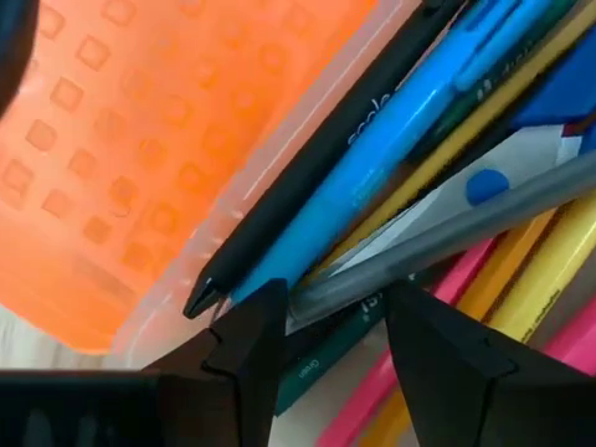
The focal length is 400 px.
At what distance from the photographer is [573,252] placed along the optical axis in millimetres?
97

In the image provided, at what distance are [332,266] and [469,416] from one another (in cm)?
4.9

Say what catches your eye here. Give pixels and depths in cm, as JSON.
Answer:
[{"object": "pens", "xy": [474, 129], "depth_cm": 10.1}]

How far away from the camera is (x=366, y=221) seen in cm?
10.3

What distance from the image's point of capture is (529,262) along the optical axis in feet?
0.332

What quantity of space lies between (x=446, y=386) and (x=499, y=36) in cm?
8.0

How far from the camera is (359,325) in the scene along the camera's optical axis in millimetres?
108

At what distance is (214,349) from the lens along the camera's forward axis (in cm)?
6.6

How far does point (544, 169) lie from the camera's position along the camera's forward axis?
95 millimetres

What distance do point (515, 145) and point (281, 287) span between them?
6.6 cm

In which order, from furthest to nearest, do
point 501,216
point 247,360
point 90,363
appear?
point 90,363 > point 501,216 > point 247,360

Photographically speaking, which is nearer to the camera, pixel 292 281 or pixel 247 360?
pixel 247 360

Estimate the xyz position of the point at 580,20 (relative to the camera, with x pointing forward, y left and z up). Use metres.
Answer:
(0.096, -0.068, 0.049)

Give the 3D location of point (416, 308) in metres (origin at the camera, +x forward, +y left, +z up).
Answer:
(0.084, -0.025, -0.018)

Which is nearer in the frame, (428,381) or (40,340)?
(428,381)

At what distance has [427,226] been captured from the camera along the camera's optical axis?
0.100m

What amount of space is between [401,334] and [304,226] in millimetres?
34

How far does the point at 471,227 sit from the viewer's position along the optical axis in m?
0.093
